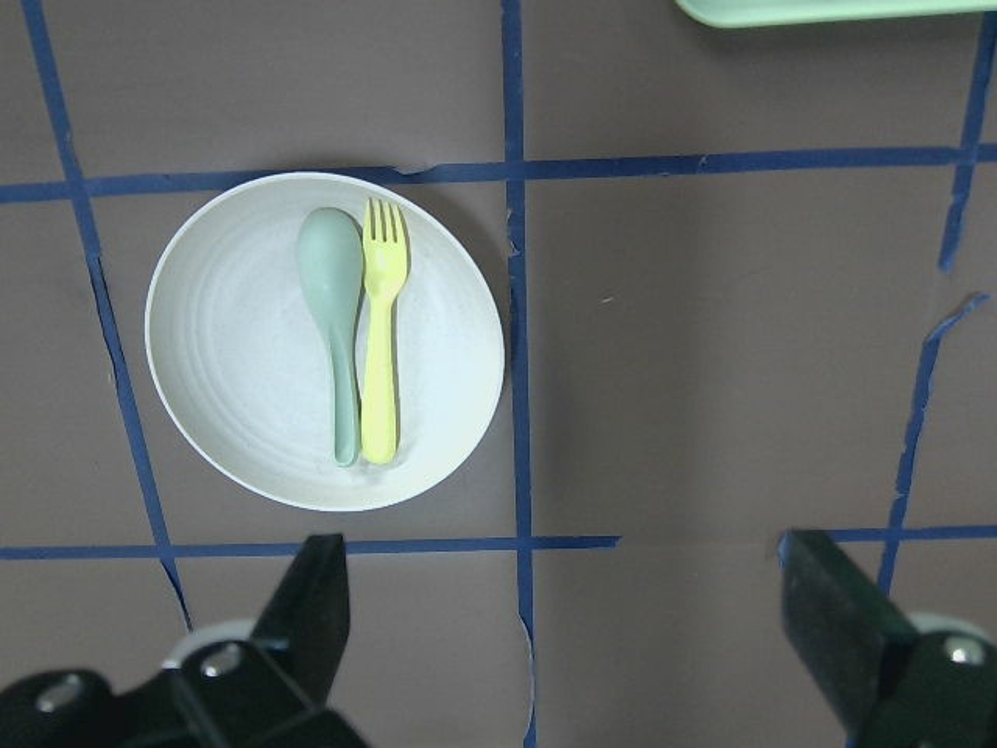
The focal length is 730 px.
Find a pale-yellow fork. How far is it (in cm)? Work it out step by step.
Position in the image: (380, 342)
Opposite edges: (385, 463), (387, 200)
Apparent size = sqrt((387 - 385)**2 + (463 - 200)**2) = 263 px
Physical size ~ 15.5 cm
Depth = focal length * physical size / apparent size = 730 * 15.5 / 263 = 43.0 cm
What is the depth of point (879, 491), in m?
0.456
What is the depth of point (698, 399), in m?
0.435
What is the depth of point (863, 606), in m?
0.113
